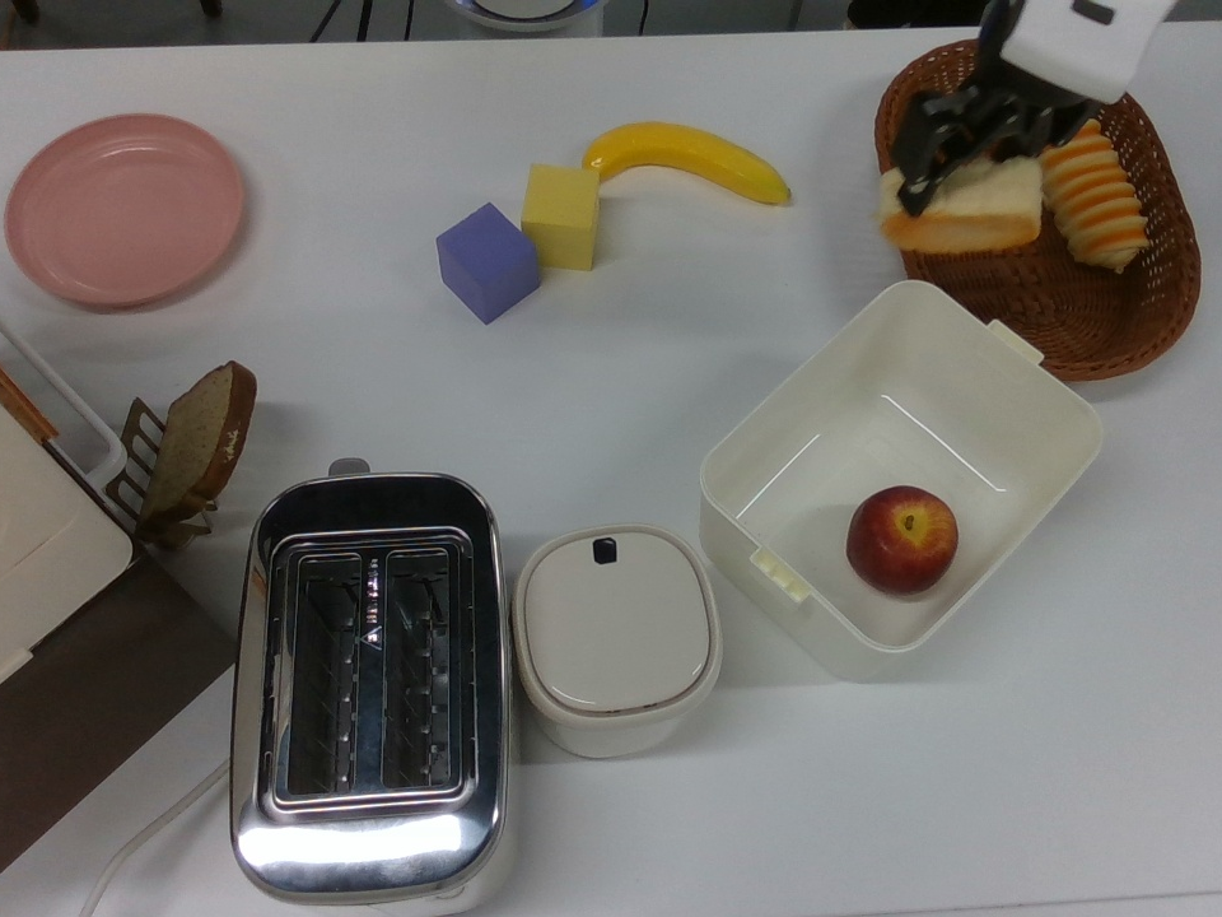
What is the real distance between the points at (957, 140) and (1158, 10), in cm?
15.3
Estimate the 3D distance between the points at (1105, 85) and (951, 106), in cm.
11.3
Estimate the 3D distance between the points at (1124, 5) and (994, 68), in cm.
9.3
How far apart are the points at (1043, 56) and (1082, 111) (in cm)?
17.4
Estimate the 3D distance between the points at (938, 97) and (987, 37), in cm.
4.0
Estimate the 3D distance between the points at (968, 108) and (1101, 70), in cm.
11.7
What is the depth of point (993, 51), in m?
0.641
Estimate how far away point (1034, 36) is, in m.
0.558
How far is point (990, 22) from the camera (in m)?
0.644
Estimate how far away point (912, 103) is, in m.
0.673
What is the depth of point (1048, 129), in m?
0.706
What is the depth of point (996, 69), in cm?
64.4
